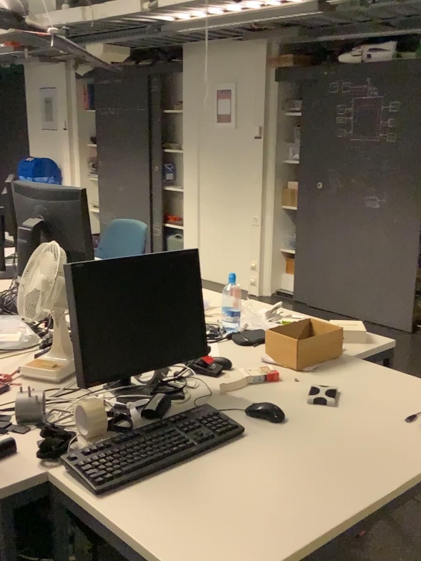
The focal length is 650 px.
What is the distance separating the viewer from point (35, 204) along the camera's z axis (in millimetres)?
3116

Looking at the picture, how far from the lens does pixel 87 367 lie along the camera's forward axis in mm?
1818

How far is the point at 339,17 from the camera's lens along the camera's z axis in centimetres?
349

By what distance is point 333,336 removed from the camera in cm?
230

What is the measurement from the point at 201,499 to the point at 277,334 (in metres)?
0.96

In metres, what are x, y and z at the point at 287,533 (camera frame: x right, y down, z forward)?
(0.16, 0.51, 1.31)

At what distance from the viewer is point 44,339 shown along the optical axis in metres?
2.20

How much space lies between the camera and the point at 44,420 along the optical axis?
174 centimetres

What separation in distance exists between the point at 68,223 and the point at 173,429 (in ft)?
4.96

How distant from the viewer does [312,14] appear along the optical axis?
3.45m

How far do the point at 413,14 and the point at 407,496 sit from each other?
262 centimetres

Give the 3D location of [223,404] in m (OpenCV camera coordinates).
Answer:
(0.04, 0.36, 1.91)

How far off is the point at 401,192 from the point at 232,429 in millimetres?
3625

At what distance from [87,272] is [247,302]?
42.9 inches

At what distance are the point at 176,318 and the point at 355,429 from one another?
62cm

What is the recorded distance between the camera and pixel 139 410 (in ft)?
6.04

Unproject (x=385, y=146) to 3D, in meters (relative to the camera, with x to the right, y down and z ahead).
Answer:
(1.33, -1.02, 4.93)

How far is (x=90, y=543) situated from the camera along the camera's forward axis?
5.59 feet
